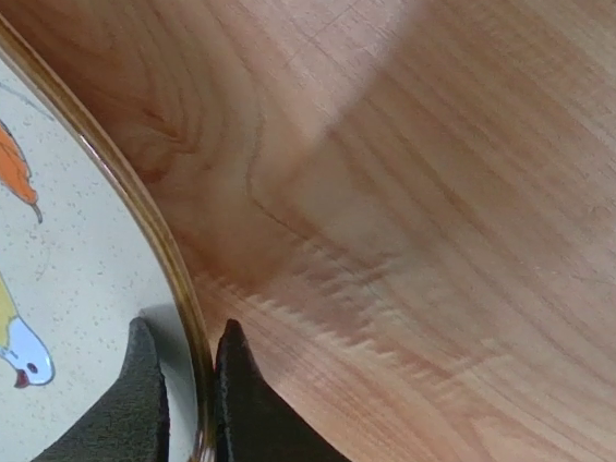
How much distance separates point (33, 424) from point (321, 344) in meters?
0.08

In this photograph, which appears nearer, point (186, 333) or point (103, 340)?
point (186, 333)

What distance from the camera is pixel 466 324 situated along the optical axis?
14.5 centimetres

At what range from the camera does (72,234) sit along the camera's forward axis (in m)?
0.14

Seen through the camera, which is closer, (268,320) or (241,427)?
(241,427)

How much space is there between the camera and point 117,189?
125 millimetres

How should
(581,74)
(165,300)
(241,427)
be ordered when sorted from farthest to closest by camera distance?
(165,300) → (581,74) → (241,427)

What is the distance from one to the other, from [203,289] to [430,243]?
0.06m

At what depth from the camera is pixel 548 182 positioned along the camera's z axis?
122 millimetres

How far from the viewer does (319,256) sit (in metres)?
0.15

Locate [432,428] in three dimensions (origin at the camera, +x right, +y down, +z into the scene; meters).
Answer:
(0.027, 0.045, 0.165)

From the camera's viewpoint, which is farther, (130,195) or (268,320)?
(268,320)

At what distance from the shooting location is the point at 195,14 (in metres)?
0.13

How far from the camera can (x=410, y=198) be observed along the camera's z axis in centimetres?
13.3

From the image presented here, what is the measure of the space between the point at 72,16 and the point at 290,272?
6.9 centimetres

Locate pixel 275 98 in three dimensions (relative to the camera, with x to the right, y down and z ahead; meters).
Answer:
(-0.006, -0.024, 0.130)

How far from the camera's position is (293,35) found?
12.2 centimetres

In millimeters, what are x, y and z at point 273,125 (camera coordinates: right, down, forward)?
(-7, -20, 134)

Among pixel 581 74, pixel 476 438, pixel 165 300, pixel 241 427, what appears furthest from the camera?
pixel 476 438

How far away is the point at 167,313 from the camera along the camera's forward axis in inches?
5.25

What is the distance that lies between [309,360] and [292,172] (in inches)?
1.98
